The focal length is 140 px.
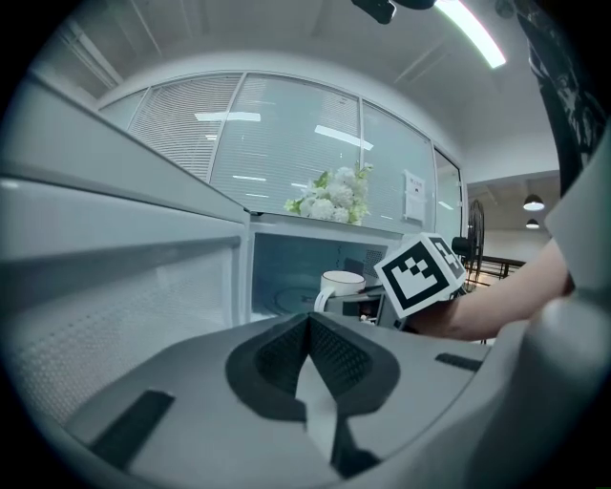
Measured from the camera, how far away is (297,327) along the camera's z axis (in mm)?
87

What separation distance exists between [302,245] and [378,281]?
0.935 feet

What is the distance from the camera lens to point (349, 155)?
100.1cm

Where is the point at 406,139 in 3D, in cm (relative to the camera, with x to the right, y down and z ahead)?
(104.6, -109.0, 113.4)

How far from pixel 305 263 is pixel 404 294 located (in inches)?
16.33

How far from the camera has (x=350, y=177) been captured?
26.7 centimetres

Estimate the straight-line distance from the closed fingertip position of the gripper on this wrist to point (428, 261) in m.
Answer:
0.113

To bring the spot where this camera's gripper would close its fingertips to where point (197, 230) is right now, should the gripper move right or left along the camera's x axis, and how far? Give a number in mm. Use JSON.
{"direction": "left", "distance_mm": 77}

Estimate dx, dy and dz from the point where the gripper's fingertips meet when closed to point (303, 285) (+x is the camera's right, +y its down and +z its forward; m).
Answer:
(-0.019, 0.095, 0.395)

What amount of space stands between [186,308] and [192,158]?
3.827 ft

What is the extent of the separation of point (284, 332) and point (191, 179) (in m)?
0.104

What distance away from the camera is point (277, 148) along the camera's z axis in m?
0.883

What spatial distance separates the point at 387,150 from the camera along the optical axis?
108.1cm

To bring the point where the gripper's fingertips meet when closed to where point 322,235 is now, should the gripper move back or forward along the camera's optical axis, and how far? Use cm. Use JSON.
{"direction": "forward", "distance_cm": 14.4}

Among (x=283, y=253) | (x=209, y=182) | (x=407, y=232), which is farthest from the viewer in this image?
(x=407, y=232)

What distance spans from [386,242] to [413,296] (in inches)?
7.89

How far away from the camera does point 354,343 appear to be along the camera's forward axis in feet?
0.211

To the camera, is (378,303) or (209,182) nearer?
(378,303)

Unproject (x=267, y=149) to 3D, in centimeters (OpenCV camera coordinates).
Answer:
(-26.3, -64.9, 87.0)

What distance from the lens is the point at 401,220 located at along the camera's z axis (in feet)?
3.812

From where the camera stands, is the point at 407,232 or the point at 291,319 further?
the point at 407,232

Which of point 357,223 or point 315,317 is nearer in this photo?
point 315,317

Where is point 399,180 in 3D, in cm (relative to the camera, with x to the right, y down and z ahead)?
(85.7, -57.9, 113.0)

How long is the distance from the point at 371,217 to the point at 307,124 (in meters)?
0.879

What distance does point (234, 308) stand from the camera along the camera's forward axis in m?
0.175

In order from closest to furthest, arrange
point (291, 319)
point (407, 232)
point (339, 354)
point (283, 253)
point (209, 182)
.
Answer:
point (339, 354), point (291, 319), point (283, 253), point (209, 182), point (407, 232)

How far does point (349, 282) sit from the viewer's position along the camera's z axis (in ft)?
0.733
